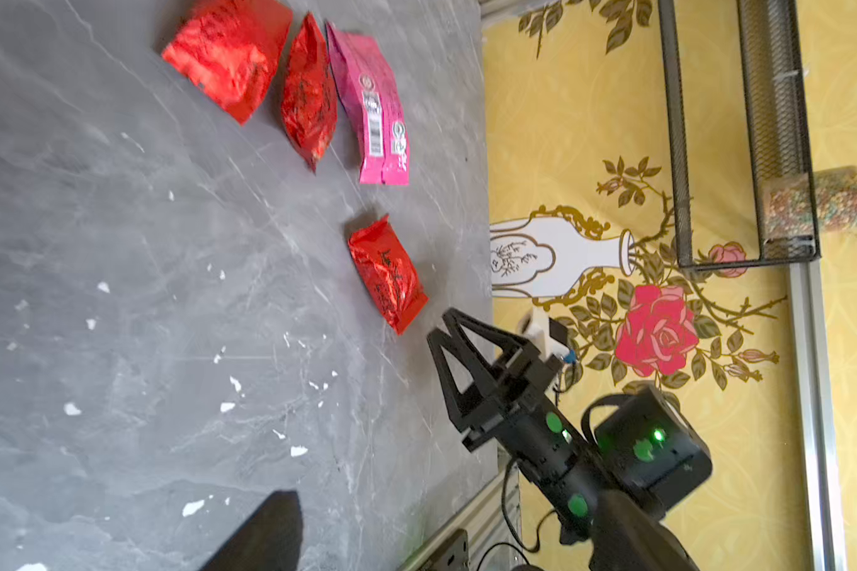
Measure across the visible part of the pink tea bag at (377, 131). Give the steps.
Physical size: about 13.5 cm
Edge pixels: (353, 33), (391, 184)
Size in pixels = sqrt((391 - 353)^2 + (184 - 33)^2) = 156 px
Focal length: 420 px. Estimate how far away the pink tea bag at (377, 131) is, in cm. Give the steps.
Depth = focal length * physical size / size in pixels = 420 * 13.5 / 156 = 36.3 cm
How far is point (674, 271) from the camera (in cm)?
61.1
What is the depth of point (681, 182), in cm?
56.0
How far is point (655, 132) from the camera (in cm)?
63.0
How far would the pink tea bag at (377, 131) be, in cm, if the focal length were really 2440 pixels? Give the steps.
Depth = focal length * physical size / size in pixels = 2440 * 13.5 / 156 = 211.2 cm
